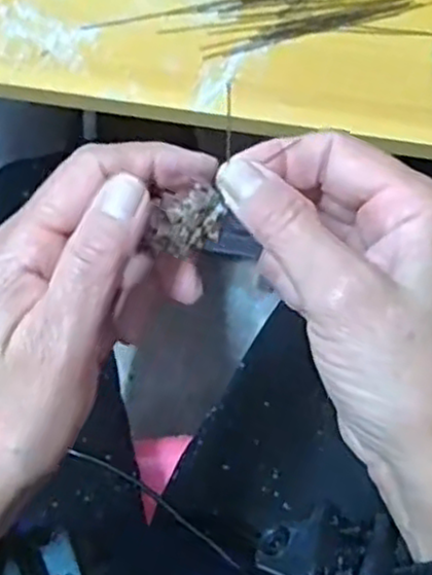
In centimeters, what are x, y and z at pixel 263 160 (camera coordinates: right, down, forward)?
(1.6, -4.2, 25.2)

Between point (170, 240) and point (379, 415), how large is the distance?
0.291 feet

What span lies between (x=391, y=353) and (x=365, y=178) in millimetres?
63

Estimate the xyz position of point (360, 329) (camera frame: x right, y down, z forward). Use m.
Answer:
(0.042, 0.013, 0.217)

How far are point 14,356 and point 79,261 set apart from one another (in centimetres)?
3.5

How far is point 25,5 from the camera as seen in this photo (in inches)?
19.82

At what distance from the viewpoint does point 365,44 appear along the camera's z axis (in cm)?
48.7

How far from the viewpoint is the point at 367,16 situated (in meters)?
0.495

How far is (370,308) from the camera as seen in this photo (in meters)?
0.216

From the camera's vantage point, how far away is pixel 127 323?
0.276 metres

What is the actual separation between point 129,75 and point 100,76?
0.018 m

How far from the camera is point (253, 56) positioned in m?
0.479

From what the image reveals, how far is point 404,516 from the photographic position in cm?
24.3

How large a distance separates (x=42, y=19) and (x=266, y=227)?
33.3cm

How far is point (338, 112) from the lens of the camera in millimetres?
470

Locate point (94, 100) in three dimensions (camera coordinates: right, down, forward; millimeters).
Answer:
(-78, -119, 479)

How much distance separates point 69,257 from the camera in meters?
0.233
